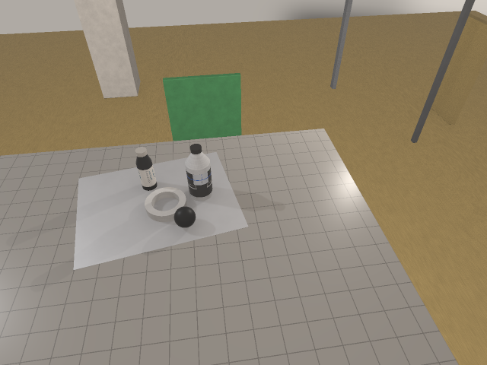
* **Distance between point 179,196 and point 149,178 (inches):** 4
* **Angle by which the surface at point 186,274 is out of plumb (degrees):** 90
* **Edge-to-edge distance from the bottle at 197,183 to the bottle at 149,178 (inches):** 4
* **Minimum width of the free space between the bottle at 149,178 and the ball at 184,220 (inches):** 6
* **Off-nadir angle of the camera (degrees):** 48
